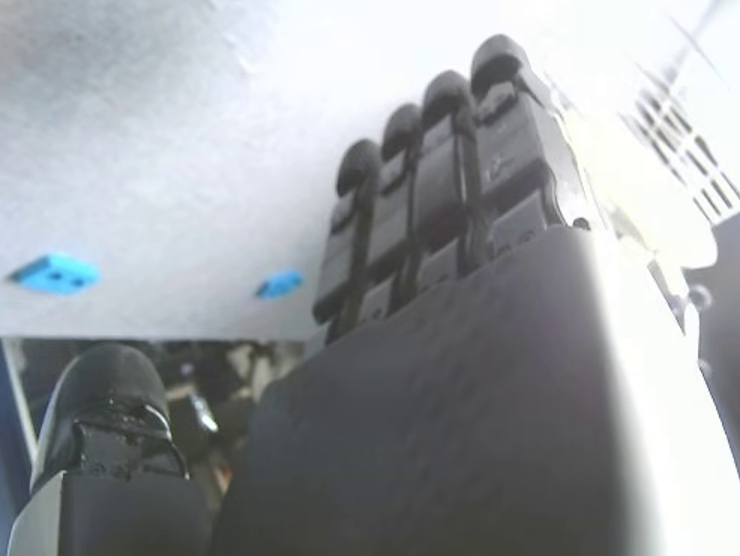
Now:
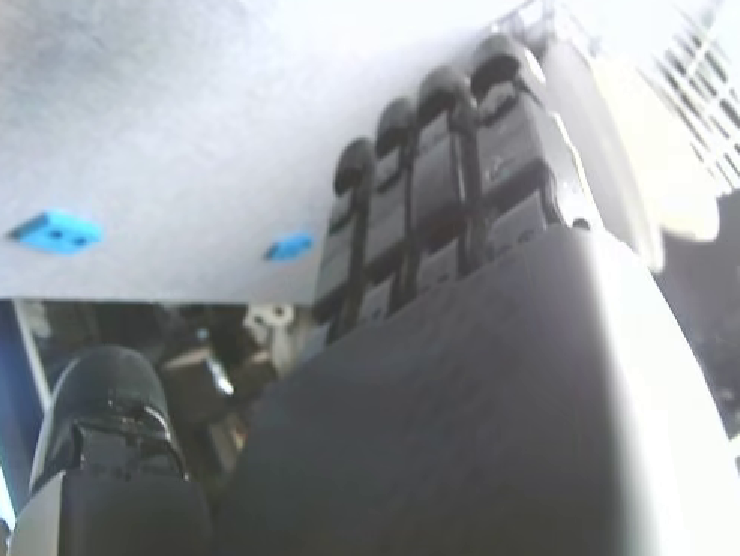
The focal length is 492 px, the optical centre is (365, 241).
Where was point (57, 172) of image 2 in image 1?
[62, 218]
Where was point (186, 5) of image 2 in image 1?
[192, 70]
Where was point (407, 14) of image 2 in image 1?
[393, 73]
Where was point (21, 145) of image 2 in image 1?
[30, 193]
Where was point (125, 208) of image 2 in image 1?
[123, 250]
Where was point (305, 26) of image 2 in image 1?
[300, 85]
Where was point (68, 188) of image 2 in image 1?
[70, 233]
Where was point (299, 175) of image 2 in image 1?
[291, 217]
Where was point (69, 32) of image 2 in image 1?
[83, 94]
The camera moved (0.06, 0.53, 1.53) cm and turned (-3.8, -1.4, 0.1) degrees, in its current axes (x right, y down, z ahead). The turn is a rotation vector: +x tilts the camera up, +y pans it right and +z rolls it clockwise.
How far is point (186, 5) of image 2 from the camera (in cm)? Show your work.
Match in image 1: (192, 70)
Lens distortion: small
With the camera's turn undone = (192, 70) rotated by (3.8, 1.4, -0.1) degrees = (201, 34)
Shift in y = 34 - 5 = 29 px
Pixels from centre = 34 - 241 = -207 px
Depth = (focal length × move down - pixels from centre × move ahead) / shift = (492 × 0.53 - (-207) × 1.53) / 29 = (260.76 - (-316.71)) / 29 = 577.47 / 29 = 19.9 cm
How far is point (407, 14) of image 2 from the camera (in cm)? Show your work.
Match in image 1: (393, 73)
Lens distortion: small
With the camera's turn undone = (393, 73) rotated by (3.8, 1.4, -0.1) degrees = (406, 35)
Shift in y = 35 - 14 = 21 px
Pixels from centre = 35 - 241 = -206 px
Depth = (focal length × move down - pixels from centre × move ahead) / shift = (492 × 0.53 - (-206) × 1.53) / 21 = (260.76 - (-315.18)) / 21 = 575.94 / 21 = 27.4 cm
